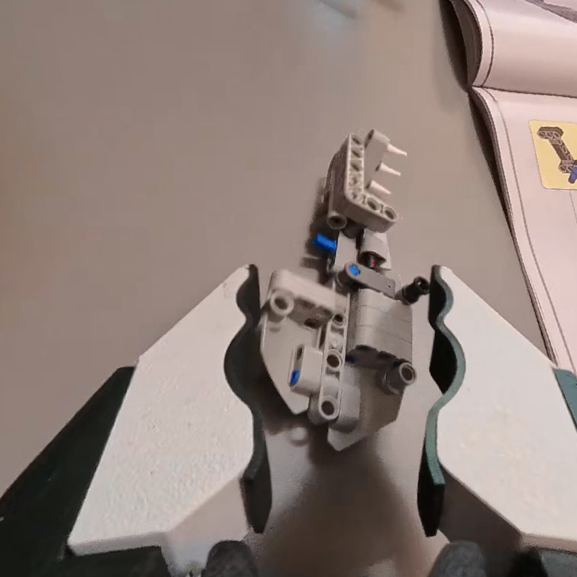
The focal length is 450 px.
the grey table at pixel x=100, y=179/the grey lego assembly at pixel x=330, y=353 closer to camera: The grey lego assembly.
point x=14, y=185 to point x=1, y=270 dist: 3 cm.
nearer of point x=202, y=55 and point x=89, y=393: Point x=89, y=393.
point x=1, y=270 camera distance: 17 cm.
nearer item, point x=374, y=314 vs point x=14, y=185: Point x=374, y=314.
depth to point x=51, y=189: 18 cm.
